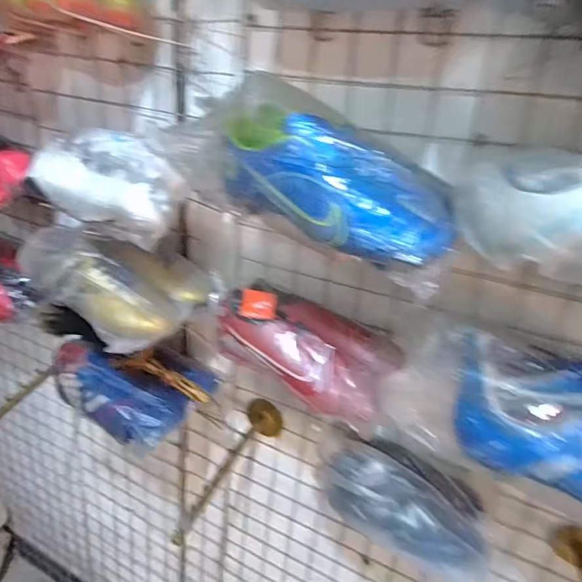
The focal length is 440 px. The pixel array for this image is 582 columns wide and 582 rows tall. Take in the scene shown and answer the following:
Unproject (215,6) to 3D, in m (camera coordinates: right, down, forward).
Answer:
(-0.096, -0.363, 0.554)

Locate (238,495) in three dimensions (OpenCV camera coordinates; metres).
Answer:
(-0.108, 0.424, 0.904)

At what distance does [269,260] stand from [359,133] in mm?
242

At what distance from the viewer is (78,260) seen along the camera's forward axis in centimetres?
58.5

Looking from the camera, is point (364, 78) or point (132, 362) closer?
point (364, 78)

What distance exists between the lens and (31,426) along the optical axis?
118.1 cm

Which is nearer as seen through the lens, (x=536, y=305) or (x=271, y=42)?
(x=536, y=305)

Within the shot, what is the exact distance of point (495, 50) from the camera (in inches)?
17.94

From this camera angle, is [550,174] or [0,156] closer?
[550,174]

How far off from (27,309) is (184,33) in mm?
546

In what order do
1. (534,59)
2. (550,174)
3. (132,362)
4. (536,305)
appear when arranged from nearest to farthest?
1. (550,174)
2. (534,59)
3. (536,305)
4. (132,362)

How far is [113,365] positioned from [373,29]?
1.896ft

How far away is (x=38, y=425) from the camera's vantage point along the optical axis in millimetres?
1159

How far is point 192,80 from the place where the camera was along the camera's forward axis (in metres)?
0.612

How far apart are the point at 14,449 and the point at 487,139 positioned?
1.423 m

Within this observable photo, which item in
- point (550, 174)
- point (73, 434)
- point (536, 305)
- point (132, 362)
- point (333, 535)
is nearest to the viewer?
point (550, 174)

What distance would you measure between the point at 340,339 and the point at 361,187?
0.212 metres

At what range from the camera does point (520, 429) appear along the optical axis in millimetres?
405

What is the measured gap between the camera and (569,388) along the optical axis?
0.418 m

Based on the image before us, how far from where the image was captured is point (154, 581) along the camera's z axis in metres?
1.171

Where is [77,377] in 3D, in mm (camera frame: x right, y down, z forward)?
(-334, 134, 679)

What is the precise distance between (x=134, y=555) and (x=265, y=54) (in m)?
1.247

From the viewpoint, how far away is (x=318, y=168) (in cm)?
40.6
